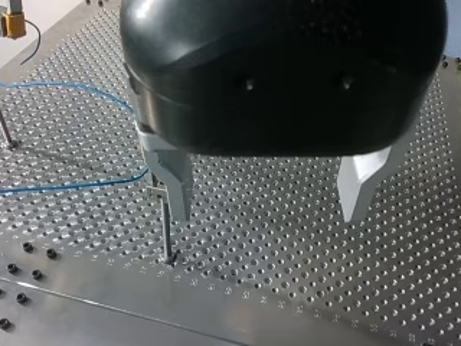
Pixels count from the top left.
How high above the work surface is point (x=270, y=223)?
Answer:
0mm
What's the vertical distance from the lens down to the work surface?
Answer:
429mm
